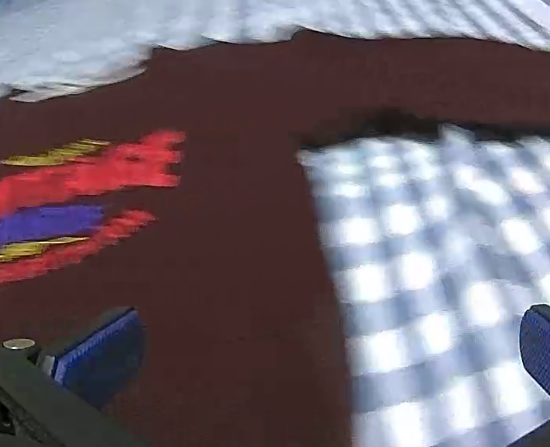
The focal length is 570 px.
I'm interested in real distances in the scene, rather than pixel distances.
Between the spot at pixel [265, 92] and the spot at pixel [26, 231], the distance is 0.266 m.
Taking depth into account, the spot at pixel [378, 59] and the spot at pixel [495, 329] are 0.332 m apart.
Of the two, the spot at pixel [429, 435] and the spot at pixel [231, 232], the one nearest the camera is the spot at pixel [429, 435].
